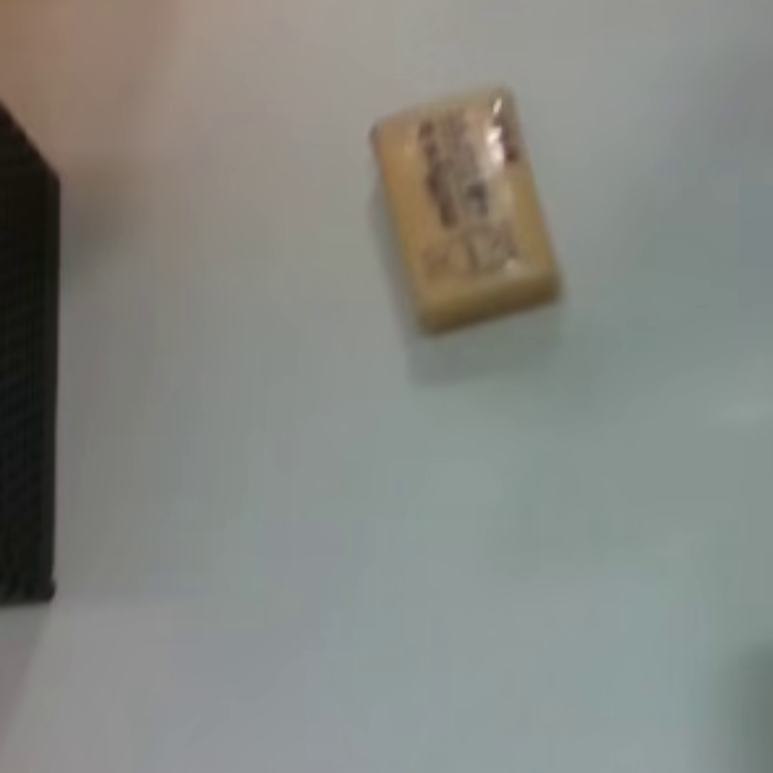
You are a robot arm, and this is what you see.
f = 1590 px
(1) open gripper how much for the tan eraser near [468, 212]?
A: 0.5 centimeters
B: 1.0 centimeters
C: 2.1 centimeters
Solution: C
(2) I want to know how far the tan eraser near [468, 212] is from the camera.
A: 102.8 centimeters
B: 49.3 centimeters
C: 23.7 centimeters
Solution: C
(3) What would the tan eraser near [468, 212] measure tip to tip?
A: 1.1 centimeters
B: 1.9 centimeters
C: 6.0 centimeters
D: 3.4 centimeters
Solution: D
